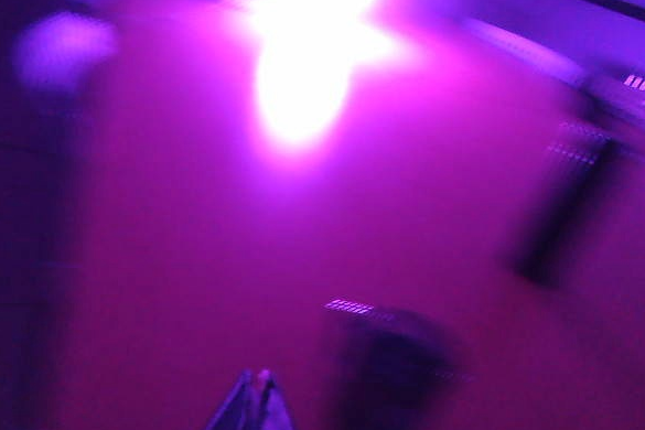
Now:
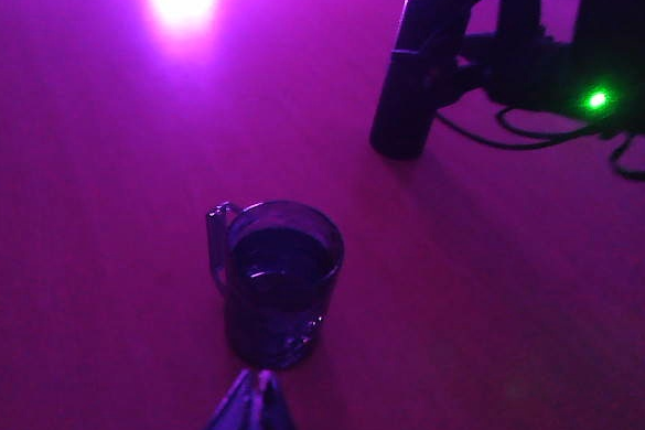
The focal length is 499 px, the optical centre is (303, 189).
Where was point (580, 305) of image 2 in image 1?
out of view
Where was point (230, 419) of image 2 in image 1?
on the gripper
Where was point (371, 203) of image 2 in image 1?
[473, 331]
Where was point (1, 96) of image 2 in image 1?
[168, 186]
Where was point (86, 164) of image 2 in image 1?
[231, 253]
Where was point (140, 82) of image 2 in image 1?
[275, 190]
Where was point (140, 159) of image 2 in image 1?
[273, 255]
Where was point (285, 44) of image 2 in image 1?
[396, 175]
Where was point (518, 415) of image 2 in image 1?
out of view
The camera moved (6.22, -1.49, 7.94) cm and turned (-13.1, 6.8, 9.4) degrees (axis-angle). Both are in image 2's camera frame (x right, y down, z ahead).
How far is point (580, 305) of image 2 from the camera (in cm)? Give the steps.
Match in image 1: out of view, so can't triangulate
Estimated depth ~ 44.3 cm
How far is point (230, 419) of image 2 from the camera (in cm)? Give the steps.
Match in image 1: it moves with the camera, so can't triangulate
Estimated depth ~ 8.3 cm
